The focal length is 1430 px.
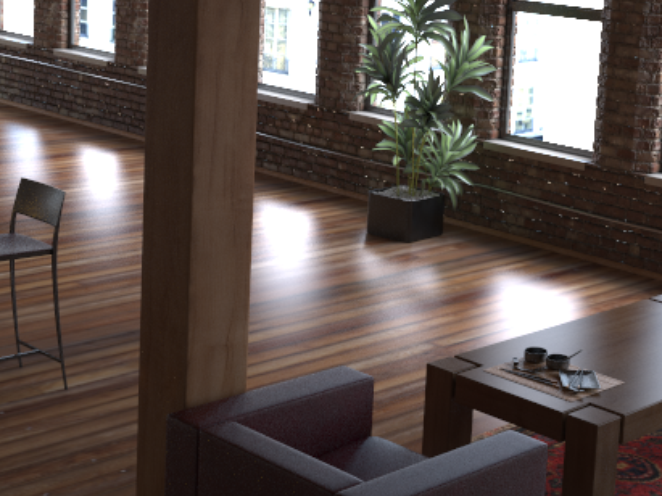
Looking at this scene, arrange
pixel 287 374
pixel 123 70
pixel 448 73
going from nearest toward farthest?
pixel 287 374 < pixel 448 73 < pixel 123 70

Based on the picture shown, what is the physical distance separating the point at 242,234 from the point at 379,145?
17.4 ft

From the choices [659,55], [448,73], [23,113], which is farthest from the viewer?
[23,113]

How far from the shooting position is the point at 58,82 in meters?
14.7

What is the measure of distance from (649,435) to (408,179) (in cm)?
474

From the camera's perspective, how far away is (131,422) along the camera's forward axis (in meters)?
6.81

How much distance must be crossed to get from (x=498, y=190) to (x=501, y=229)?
0.29m

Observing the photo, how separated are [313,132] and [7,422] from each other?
559cm

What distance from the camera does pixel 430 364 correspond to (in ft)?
19.7

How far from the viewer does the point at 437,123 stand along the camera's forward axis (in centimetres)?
1005

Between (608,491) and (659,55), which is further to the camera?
(659,55)

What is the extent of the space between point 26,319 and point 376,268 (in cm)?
239

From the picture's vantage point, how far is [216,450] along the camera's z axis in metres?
5.08

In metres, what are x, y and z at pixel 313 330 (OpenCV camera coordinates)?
(-0.09, 0.46, 8.21)

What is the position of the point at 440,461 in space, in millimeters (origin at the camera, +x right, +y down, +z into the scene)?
(374, 717, 4907)

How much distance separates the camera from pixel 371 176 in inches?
452

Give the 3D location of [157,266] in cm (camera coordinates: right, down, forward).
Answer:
(-64, 6, 540)

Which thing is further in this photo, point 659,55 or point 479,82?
point 479,82

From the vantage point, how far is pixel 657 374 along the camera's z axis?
5962 millimetres

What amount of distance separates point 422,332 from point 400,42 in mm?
2884

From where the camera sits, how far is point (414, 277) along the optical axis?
936cm

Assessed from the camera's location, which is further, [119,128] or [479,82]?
[119,128]

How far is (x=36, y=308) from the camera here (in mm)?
8478
